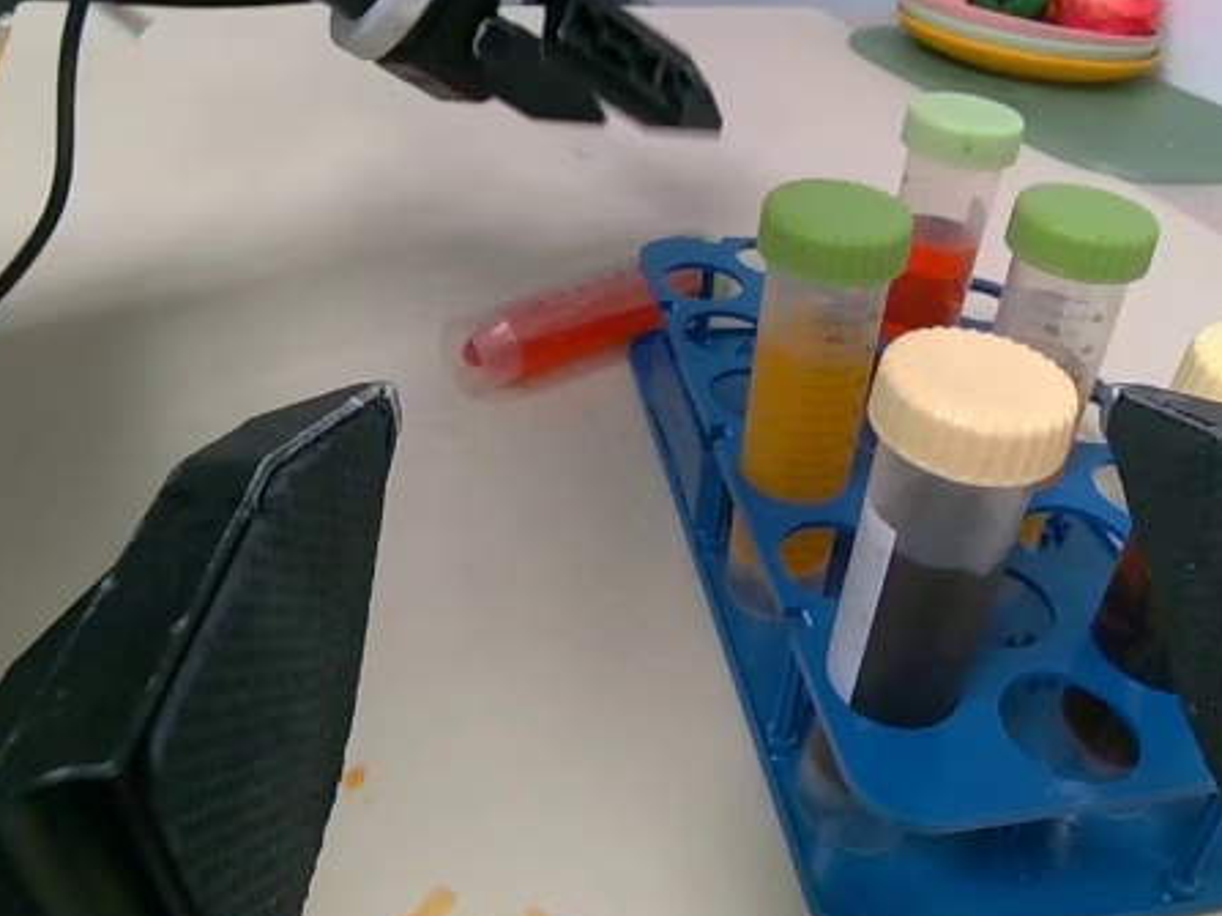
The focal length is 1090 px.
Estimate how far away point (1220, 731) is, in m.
0.082
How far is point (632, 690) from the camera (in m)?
0.265
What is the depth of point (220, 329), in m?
0.385
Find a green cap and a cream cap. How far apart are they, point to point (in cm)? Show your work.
Green cap: pixel (1092, 236), depth ≈ 25.1 cm
Cream cap: pixel (971, 406), depth ≈ 17.8 cm
Difference in the image plane ≈ 6.1 cm
Depth difference = 25.1 - 17.8 = 7.3 cm
Distance = √(difference in the image plane² + depth difference²) = √(6.1² + 7.3²) = 9.5 cm
